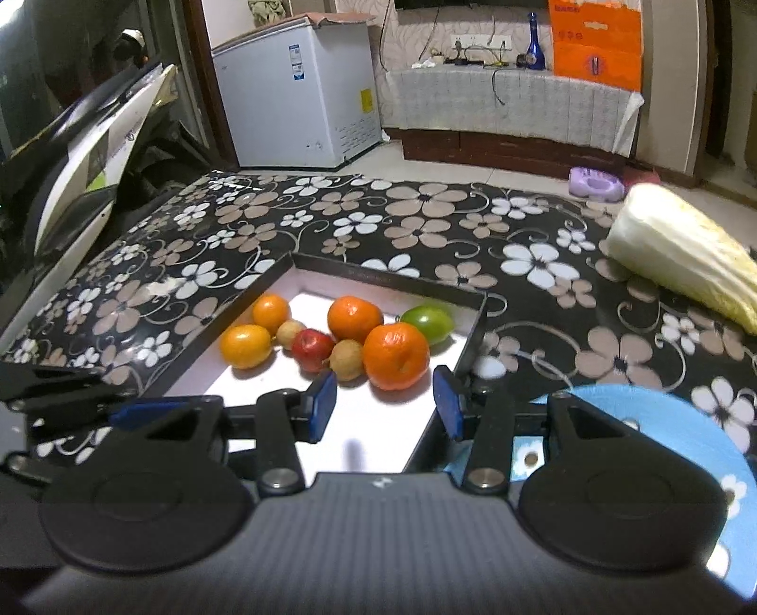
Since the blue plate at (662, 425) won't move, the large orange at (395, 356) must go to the right in the image to meet it.
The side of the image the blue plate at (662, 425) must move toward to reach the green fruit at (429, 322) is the left.
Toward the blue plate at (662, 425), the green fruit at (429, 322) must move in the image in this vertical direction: down.
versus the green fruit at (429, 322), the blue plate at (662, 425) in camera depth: closer
